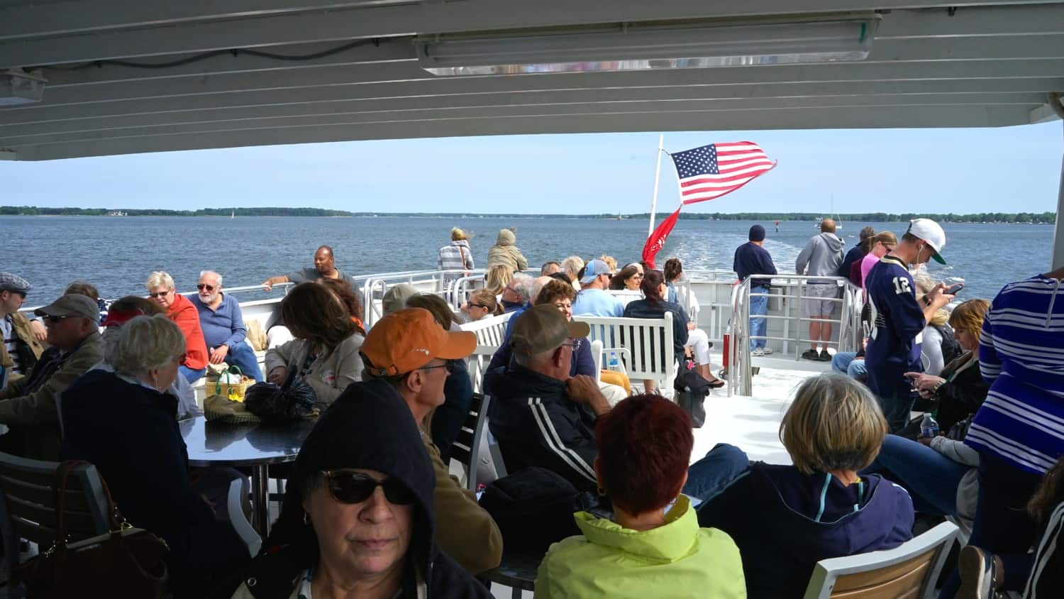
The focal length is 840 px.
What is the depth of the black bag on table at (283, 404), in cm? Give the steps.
Edges: (243, 405), (315, 398)
True span ≈ 31.1 cm
Span in the image = √((315 − 243)² + (405 − 398)²) = 72 px
Distance = focal length × true span ÷ span in the image = 840 × 31.1 ÷ 72 = 362.8 cm
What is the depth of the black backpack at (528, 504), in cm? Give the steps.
Edges: (503, 545), (589, 500)
True span ≈ 27.2 cm
Span in the image = √((589 − 503)² + (545 − 500)²) = 97 px
Distance = focal length × true span ÷ span in the image = 840 × 27.2 ÷ 97 = 235.5 cm
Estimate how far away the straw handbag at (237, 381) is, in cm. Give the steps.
Edges: (216, 378), (245, 396)
True span ≈ 16.4 cm
Span in the image = √((245 − 216)² + (396 − 378)²) = 34 px
Distance = focal length × true span ÷ span in the image = 840 × 16.4 ÷ 34 = 405.2 cm
